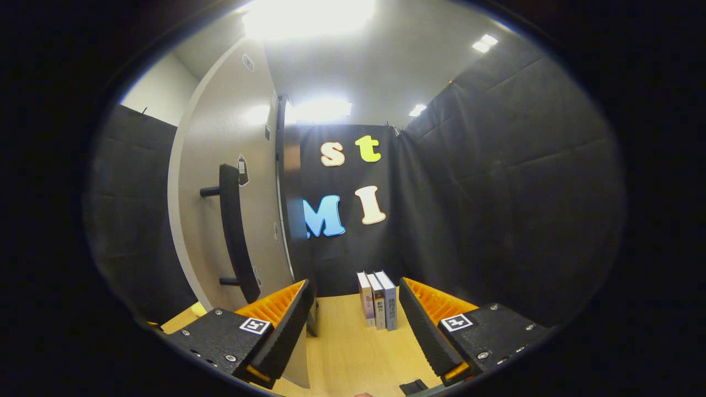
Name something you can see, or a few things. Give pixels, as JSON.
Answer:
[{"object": "swung-out cabinet door", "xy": [220, 209]}]

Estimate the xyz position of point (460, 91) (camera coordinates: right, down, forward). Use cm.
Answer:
(53.9, -63.6, 59.7)

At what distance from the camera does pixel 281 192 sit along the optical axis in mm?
429

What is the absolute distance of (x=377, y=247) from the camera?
113.0 cm

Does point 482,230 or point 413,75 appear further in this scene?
point 413,75

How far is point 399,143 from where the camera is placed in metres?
1.361

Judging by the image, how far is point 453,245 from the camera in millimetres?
818

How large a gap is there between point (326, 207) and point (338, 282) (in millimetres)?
564

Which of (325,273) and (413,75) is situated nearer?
(325,273)

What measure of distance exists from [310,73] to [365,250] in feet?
8.237

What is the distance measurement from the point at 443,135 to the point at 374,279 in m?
0.901

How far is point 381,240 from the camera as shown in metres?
1.147

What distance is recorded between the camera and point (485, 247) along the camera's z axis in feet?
1.992

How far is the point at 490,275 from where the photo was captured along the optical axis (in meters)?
0.545

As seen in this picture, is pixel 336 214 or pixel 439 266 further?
pixel 336 214

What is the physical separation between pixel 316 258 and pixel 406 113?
10.493ft

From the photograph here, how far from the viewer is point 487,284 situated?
54.6cm

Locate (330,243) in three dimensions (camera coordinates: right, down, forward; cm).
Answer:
(-15.0, 30.0, 110.0)
